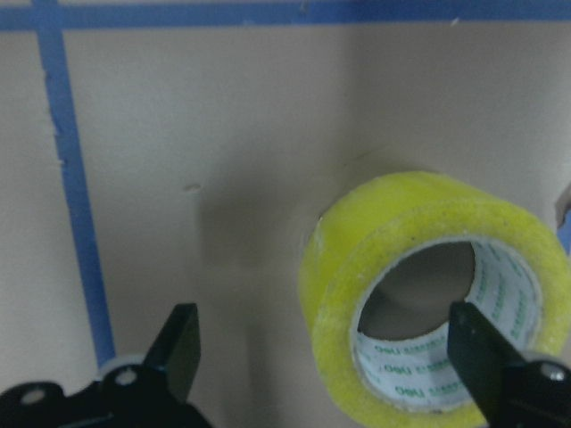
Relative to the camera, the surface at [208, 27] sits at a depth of 160 millimetres.
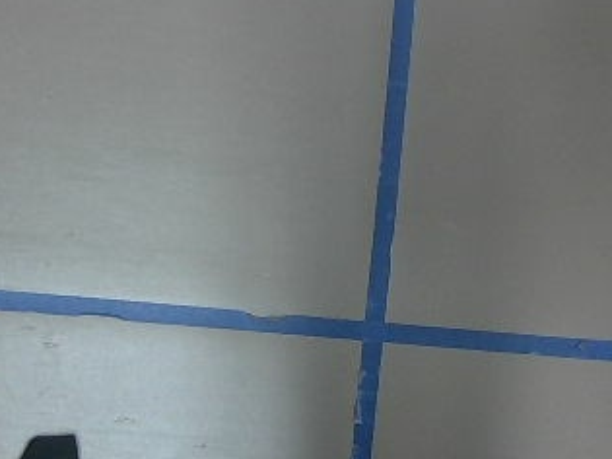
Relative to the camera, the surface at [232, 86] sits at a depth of 449 millimetres.
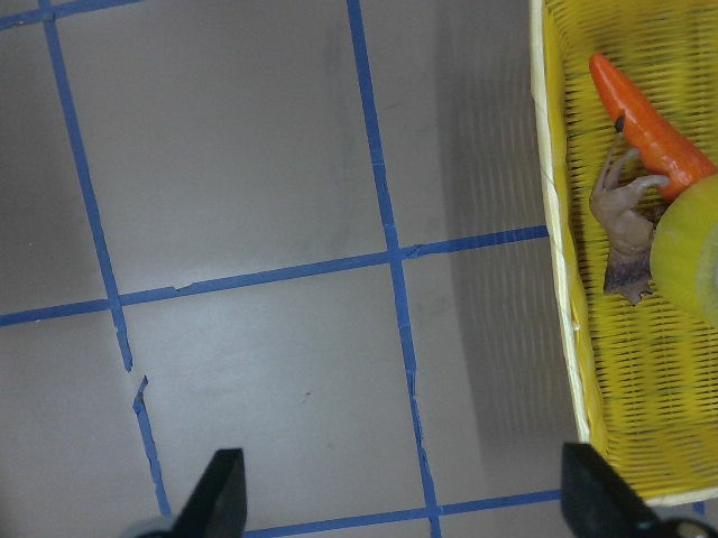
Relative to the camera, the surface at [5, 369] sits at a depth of 470 millimetres.
